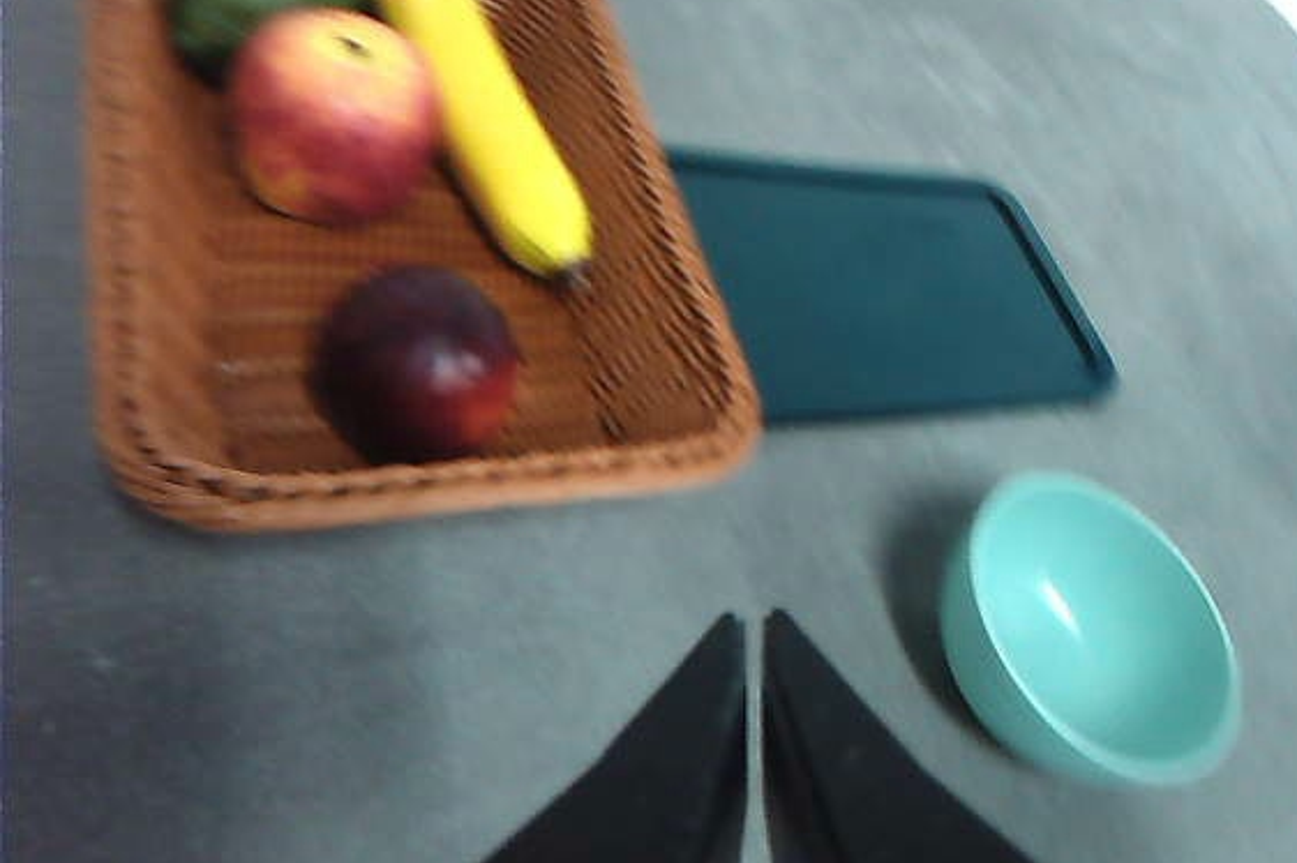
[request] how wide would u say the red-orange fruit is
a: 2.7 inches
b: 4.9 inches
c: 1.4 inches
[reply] a
